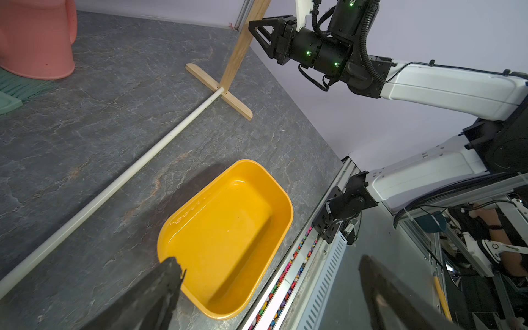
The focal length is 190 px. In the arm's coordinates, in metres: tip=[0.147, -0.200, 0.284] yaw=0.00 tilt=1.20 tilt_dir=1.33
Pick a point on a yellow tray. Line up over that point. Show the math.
Yellow tray: at (222, 235)
Going straight down, the gripper lands at: (172, 300)
Error right in the image ≈ 0.063 m
Error up in the image ≈ 0.098 m
Image right, in the arm's axes = (cos(yaw), sin(yaw)) = (cos(0.00), sin(0.00)) = (1.000, 0.000)
Image up, in the arm's axes = (-sin(yaw), cos(yaw)) = (0.000, 1.000)
Move = error right × image right + error up × image up = 0.063 × (1.000, 0.000) + 0.098 × (0.000, 1.000) = (0.063, 0.098) m
Goal = tip + move = (0.147, -0.200) + (0.063, 0.098) = (0.210, -0.102) m
Length of the move = √(0.063² + 0.098²) = 0.117 m
Lined up before moving (within 0.02 m)? 0.117 ≥ 0.02, so no
